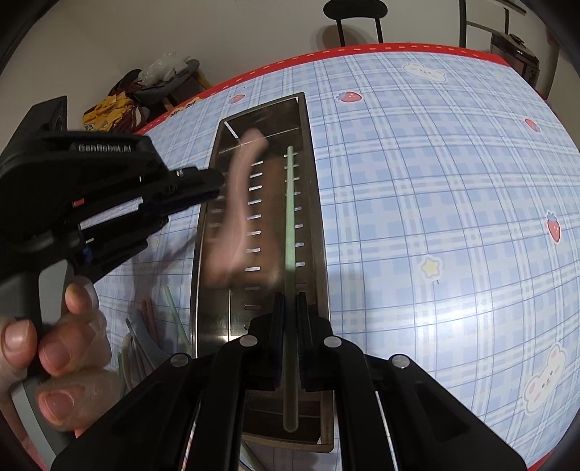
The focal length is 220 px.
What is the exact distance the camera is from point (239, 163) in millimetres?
223

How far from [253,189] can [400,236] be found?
13.9 cm

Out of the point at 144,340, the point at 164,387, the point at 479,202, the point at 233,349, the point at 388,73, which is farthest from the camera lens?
the point at 388,73

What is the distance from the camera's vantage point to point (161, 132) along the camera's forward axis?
1.171 feet

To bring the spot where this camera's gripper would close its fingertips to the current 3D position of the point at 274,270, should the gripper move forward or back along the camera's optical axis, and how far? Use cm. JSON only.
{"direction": "forward", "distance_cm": 4.5}

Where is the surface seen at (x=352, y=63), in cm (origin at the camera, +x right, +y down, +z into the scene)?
(9.7, -26.7, 24.6)

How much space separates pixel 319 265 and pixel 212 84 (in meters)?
1.218

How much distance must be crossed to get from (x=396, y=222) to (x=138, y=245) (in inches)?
7.64

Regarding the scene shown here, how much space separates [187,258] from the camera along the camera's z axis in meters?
0.211

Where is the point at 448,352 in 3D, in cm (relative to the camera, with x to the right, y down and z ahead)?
(11.0, 7.7, 11.0)

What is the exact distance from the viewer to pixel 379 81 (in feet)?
0.706

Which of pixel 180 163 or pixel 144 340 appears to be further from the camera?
pixel 180 163

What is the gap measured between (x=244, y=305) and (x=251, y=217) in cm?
7.8

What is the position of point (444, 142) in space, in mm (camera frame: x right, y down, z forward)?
(151, -95, 161)

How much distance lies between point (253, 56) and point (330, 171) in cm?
104.9

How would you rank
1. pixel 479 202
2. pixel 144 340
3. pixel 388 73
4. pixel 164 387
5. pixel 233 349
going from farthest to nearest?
pixel 388 73, pixel 144 340, pixel 479 202, pixel 233 349, pixel 164 387

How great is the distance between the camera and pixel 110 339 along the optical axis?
219mm

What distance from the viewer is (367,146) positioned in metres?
0.187

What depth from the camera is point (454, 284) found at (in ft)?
0.409

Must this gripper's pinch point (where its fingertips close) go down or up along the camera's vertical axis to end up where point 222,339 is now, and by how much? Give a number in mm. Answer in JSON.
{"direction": "down", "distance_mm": 40}

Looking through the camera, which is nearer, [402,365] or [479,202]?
[402,365]

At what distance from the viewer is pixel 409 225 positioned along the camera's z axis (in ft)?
0.496

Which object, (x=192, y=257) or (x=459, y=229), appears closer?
(x=459, y=229)

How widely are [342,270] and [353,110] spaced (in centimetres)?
17.6

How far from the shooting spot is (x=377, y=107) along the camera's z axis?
20.1 cm

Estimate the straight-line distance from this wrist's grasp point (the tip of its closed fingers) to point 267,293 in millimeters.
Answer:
44

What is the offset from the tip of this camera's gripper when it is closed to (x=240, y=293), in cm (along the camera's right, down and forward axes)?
(-4.0, 0.6, 4.8)
